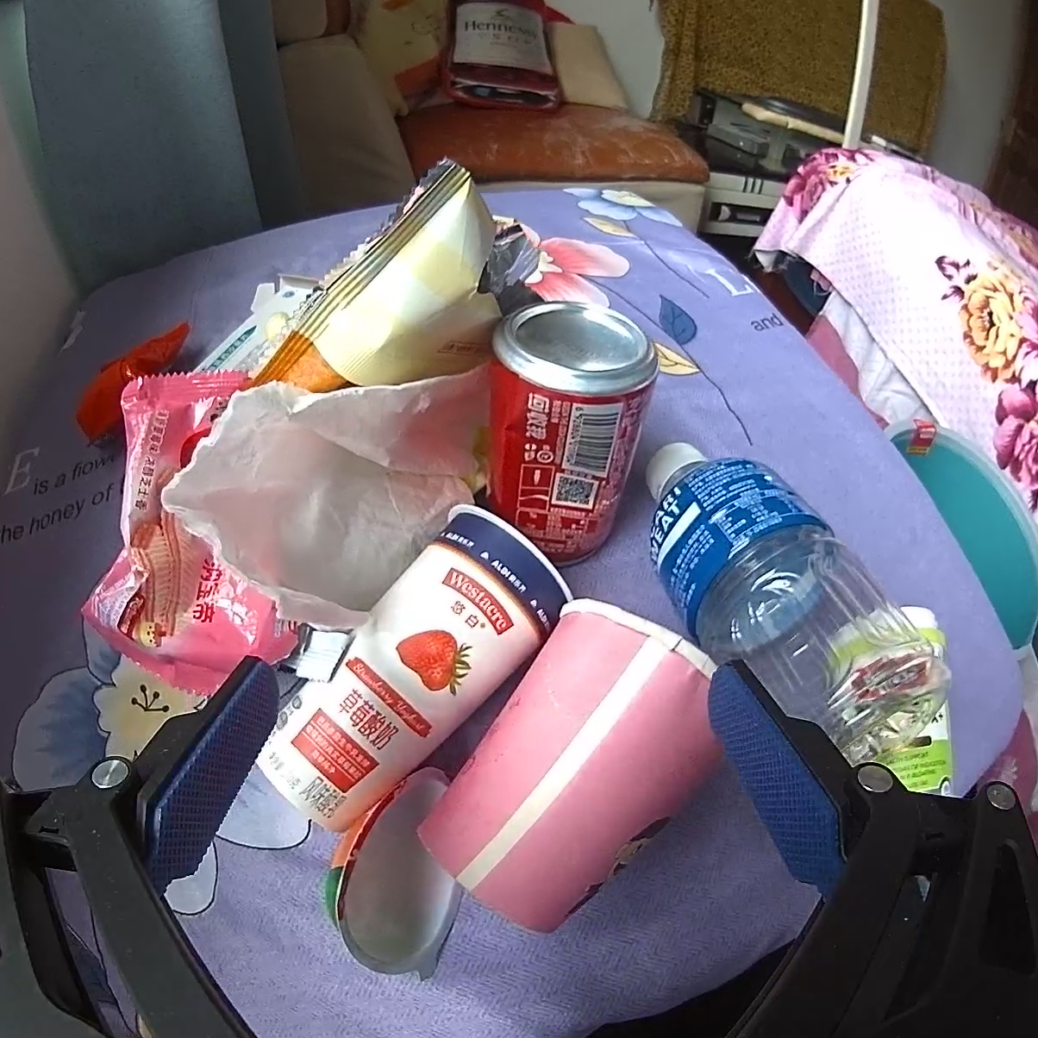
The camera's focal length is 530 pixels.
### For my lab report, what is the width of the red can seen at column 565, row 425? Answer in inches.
2.0 inches.

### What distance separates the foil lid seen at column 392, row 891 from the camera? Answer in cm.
13.2 centimeters.

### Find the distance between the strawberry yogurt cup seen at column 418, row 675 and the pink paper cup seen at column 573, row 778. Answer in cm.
5.6 centimeters.

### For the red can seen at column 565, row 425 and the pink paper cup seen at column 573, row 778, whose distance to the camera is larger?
The red can.

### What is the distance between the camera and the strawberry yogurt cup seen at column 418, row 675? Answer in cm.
15.3 centimeters.

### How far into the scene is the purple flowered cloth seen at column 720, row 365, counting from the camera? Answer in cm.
30.8 centimeters.

